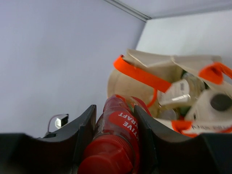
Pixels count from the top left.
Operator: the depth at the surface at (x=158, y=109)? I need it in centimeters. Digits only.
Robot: 50.2
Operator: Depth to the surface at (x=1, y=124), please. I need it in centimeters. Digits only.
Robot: 82.2
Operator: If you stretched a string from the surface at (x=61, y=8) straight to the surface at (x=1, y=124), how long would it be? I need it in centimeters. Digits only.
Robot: 73.9
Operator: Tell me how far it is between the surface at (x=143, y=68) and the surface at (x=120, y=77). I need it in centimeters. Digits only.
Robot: 9.5
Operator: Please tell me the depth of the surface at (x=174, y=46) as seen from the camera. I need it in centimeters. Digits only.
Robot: 63.7
